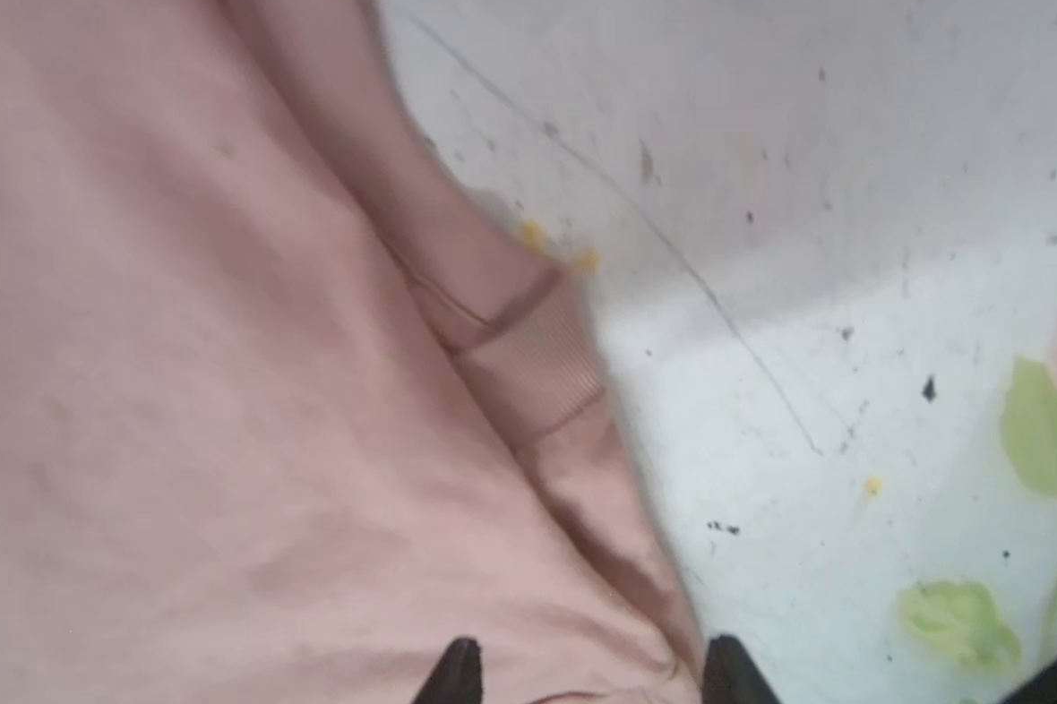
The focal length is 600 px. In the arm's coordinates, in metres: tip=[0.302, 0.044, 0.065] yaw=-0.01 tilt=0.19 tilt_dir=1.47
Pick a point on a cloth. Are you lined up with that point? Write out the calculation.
Cloth: pixel (183, 433)
Where the gripper would land: (583, 482)
Offset right in the picture ~ -0.089 m
Offset up in the picture ~ 0.016 m
Picture right, in the arm's axes = (cos(yaw), sin(yaw)) = (cos(-0.01), sin(-0.01)) = (1.000, -0.010)
Picture up, in the arm's axes = (-sin(yaw), cos(yaw)) = (0.010, 1.000)
Move = offset right * picture right + offset up * picture up = -0.089 * (1.000, -0.010) + 0.016 * (0.010, 1.000) = (-0.089, 0.017) m
Goal = tip + move = (0.302, 0.044) + (-0.089, 0.017) = (0.213, 0.061) m
Distance to move = sqrt((-0.089)**2 + 0.017**2) = 0.091 m
Lined up (within 0.02 m)? 0.091 >= 0.02, so no
